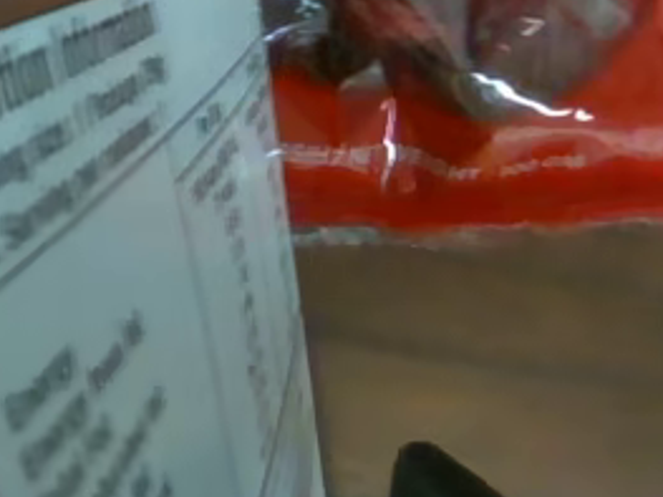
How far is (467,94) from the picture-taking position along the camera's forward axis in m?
0.12

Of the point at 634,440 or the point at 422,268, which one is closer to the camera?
the point at 422,268

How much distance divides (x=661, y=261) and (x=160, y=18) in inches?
5.81

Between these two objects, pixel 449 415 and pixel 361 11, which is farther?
pixel 449 415

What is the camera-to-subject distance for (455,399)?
0.520 feet

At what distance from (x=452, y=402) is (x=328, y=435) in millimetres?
25

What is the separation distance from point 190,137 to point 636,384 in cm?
14.3

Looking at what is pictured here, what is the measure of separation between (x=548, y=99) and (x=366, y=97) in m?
0.03

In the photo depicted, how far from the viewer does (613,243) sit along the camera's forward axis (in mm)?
173

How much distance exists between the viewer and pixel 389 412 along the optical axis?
0.500ft

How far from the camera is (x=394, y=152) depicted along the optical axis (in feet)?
0.38

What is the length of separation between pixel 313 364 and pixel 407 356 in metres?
0.02

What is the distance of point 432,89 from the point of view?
11.4cm

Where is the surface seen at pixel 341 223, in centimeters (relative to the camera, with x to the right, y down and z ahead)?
(0.1, -0.4, 11.7)

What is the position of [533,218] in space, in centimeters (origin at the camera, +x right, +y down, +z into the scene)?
(2.8, -0.5, 12.6)

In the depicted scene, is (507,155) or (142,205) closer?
(142,205)

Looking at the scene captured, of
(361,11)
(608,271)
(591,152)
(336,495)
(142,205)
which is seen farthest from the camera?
(608,271)

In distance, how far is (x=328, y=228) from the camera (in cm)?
11.8

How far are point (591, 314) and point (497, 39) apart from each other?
7.4cm

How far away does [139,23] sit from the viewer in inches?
1.88

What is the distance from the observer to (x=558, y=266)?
16.7 cm

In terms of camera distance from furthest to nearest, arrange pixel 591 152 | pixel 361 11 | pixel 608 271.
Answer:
pixel 608 271 > pixel 591 152 > pixel 361 11

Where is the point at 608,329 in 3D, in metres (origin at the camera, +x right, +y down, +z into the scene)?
(0.052, 0.015, 0.173)
